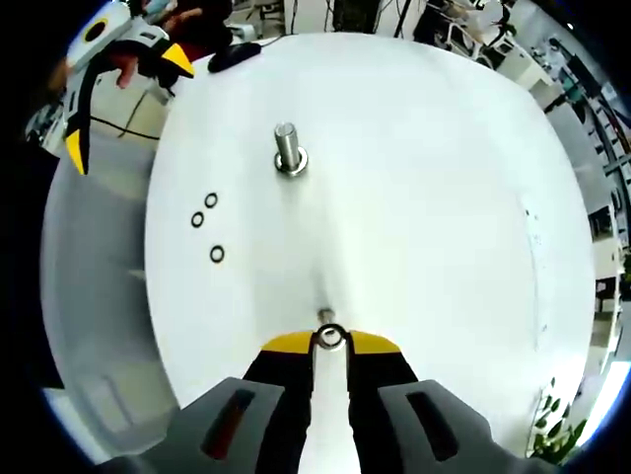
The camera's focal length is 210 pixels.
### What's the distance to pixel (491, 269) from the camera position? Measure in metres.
~0.204 meters

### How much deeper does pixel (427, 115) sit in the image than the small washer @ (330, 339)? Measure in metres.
~0.120 meters

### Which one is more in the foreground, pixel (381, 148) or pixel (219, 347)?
pixel (219, 347)

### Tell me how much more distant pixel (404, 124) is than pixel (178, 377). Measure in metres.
~0.066 meters

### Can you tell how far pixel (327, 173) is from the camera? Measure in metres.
~0.218 meters

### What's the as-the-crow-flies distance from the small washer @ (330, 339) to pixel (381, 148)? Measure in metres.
~0.213 meters

